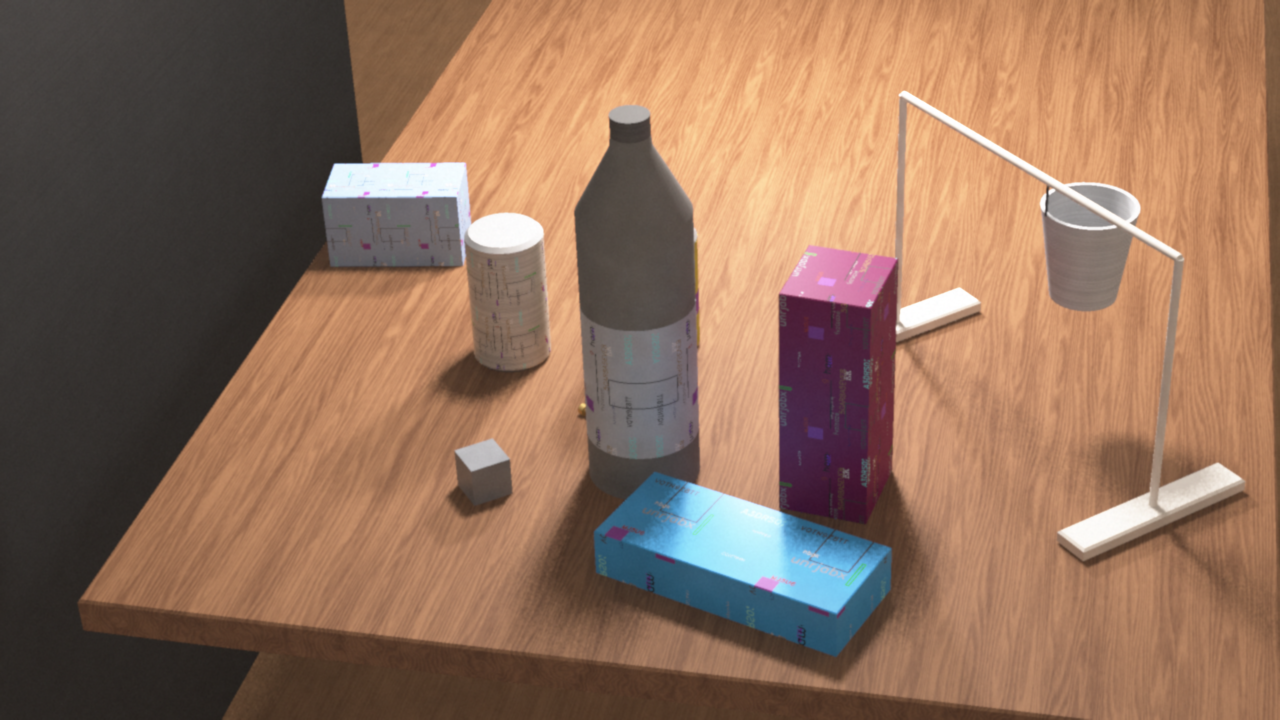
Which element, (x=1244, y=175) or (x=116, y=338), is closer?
(x=1244, y=175)

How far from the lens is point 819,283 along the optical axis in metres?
1.622

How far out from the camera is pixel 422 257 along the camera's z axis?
2045 mm

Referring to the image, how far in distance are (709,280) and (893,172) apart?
26.9 cm

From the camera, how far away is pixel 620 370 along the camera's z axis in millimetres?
1668

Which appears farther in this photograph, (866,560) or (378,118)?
(378,118)

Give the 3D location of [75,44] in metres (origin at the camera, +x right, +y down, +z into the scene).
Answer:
(-0.556, -0.311, 2.196)

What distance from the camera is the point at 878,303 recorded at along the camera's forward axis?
1610 millimetres

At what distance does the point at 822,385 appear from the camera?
1640 mm

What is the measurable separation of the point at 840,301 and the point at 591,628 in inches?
11.61

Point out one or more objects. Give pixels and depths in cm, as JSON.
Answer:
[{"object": "can", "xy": [508, 292], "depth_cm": 184.6}, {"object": "cup", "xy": [1086, 246], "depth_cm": 167.6}]

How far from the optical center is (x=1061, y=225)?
1.675m

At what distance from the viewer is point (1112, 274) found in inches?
66.86

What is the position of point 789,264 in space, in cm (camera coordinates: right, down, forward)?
(13.6, -8.7, 202.9)

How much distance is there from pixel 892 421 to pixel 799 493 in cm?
9.4

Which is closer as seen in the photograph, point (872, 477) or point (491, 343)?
point (872, 477)

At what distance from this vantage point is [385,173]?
205.1 centimetres

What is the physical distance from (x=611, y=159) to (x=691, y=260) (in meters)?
0.101
